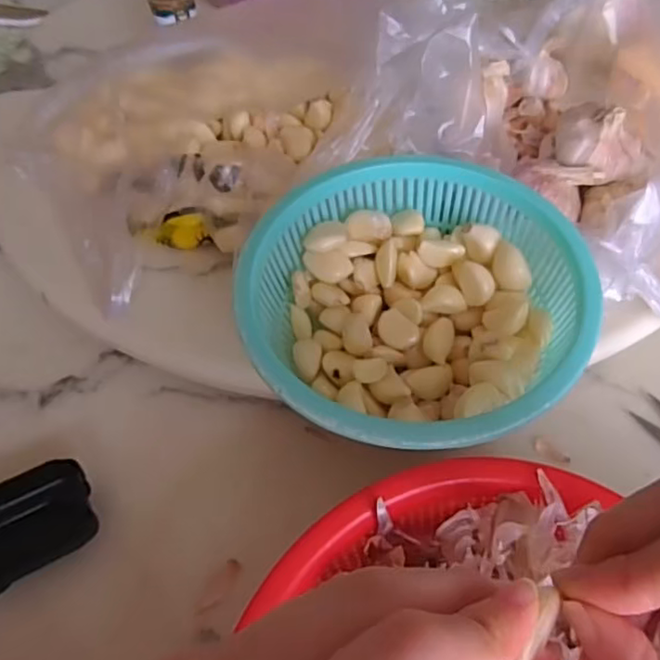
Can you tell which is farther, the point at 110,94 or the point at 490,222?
the point at 110,94

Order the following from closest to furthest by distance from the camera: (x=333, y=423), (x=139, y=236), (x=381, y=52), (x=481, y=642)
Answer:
1. (x=481, y=642)
2. (x=333, y=423)
3. (x=381, y=52)
4. (x=139, y=236)

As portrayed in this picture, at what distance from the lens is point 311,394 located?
28.2 cm

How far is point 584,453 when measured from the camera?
37.3cm

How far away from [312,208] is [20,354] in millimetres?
233

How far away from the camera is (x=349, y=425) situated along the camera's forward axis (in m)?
0.27

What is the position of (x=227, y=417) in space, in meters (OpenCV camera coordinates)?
(-0.063, 0.056, 0.417)

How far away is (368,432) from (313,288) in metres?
0.12

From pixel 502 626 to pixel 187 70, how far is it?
1.585 feet

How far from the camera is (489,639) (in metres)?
0.11

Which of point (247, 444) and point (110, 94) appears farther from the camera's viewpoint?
point (110, 94)

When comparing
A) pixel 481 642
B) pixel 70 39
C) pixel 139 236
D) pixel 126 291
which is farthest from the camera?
pixel 70 39

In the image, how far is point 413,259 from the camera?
0.37 meters

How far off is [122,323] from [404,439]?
0.24 m

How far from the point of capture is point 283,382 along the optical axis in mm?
284

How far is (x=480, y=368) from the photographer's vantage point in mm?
320

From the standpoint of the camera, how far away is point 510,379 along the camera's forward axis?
1.025ft

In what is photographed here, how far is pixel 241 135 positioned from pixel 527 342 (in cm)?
26.9

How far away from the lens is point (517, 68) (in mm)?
492

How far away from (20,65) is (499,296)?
1.661 feet

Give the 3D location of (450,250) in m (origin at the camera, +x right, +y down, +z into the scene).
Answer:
(0.074, -0.049, 0.364)

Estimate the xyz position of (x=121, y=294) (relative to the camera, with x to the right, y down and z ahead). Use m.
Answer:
(-0.124, -0.023, 0.397)
